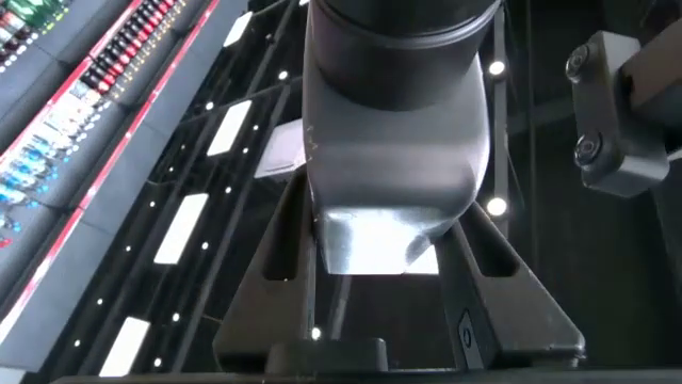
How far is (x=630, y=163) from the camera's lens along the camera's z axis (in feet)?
0.547

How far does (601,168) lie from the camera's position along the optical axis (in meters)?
0.176

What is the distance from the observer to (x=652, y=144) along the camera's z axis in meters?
0.173

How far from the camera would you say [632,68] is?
7.13 inches

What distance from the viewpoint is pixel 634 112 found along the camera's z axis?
0.176m

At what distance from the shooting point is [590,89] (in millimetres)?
197

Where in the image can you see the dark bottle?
(395, 108)
